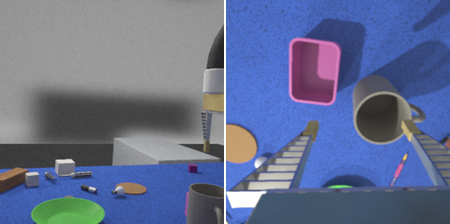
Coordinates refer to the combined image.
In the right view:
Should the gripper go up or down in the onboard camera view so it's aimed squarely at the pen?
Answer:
down
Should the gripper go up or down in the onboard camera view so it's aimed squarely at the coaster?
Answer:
down
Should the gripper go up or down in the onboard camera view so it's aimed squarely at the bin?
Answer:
up
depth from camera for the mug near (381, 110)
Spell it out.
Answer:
fourteen inches
